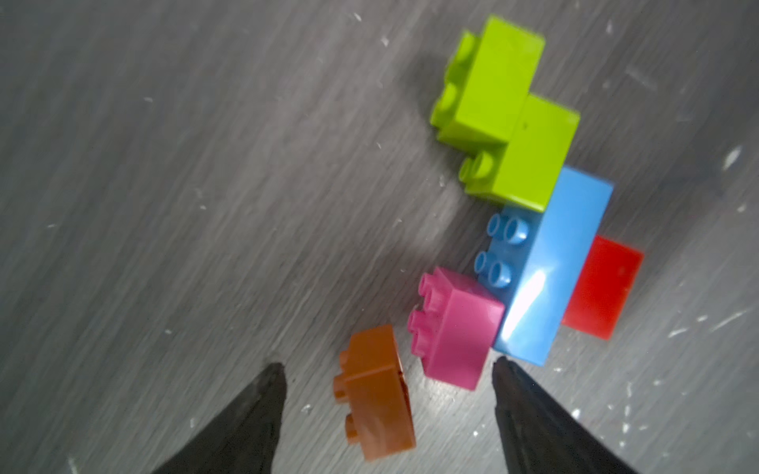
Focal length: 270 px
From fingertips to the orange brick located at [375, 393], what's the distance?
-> 0.7 centimeters
